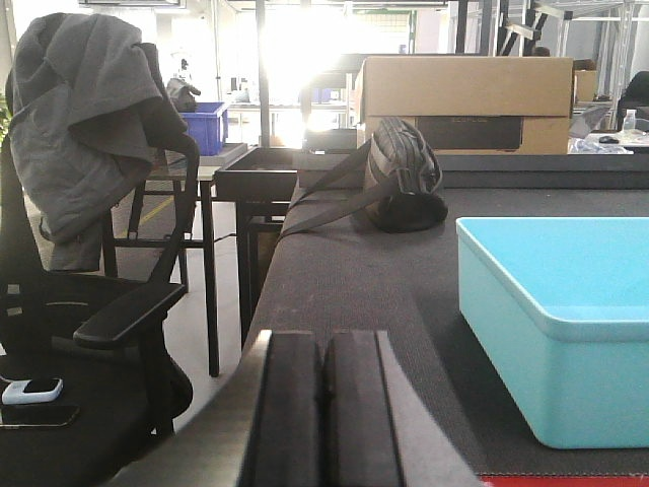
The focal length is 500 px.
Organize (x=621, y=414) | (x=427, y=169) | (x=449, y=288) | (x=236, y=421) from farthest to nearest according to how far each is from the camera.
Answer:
(x=427, y=169) > (x=449, y=288) > (x=621, y=414) > (x=236, y=421)

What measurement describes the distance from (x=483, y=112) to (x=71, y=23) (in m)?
0.923

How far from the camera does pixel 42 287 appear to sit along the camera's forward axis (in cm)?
108.3

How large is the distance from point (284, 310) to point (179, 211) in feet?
1.835

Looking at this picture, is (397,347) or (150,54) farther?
(150,54)

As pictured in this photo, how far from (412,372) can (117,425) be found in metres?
0.671

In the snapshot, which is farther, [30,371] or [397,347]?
[30,371]

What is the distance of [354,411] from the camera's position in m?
0.084

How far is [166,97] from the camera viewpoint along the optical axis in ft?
3.140

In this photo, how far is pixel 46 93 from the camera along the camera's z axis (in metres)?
0.942

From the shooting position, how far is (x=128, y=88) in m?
0.923

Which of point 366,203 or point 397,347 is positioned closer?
point 397,347

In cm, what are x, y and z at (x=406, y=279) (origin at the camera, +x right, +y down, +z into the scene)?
(11.8, 7.2, 62.7)

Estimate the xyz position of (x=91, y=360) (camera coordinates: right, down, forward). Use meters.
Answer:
(-0.469, 0.296, 1.076)

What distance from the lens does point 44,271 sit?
1.068 metres

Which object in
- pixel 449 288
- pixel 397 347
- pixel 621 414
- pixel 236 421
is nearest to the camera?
pixel 236 421

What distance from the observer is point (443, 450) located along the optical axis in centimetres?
7.4

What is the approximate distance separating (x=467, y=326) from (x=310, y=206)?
57.4 cm

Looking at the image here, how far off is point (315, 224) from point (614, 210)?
58.7 cm

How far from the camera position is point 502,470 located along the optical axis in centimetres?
31.4

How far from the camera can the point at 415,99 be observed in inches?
48.08

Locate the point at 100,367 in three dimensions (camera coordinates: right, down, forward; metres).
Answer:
(-0.438, 0.303, 1.048)

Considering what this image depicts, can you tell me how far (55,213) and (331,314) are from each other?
676 millimetres
